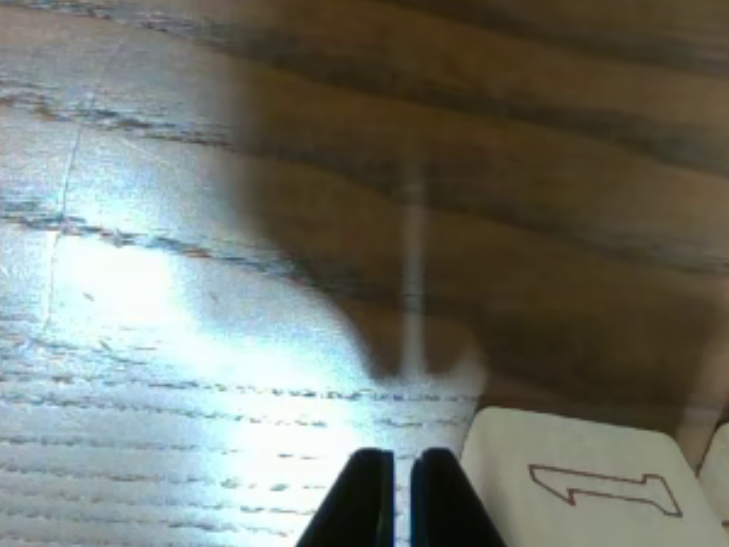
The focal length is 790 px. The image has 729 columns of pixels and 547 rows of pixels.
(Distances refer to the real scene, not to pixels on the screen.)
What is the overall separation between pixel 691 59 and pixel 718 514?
5.9 centimetres

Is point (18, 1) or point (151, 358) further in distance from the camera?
point (151, 358)

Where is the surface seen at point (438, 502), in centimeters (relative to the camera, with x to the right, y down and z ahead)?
(0.7, 2.2, 7.9)

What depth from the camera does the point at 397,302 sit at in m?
0.103

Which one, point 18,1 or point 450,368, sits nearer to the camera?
point 18,1

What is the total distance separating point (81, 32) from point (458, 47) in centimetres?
4.2

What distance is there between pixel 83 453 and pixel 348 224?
50mm

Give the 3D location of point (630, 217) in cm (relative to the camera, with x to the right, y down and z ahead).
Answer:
(3.4, -0.7, 9.8)

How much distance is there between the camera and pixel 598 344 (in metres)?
0.106

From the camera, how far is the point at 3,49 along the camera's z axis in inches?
3.49

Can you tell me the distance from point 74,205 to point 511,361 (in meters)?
0.059

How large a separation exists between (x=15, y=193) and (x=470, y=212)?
0.055 metres

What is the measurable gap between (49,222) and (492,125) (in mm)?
55

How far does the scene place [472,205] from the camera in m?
0.097

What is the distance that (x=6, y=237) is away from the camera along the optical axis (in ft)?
0.324

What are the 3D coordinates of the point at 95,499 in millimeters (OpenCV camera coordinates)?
(-38, 32, 117)

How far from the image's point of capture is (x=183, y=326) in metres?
0.104

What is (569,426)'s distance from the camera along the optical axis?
0.355ft

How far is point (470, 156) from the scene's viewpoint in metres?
0.094

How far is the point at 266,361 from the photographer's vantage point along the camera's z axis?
107 mm
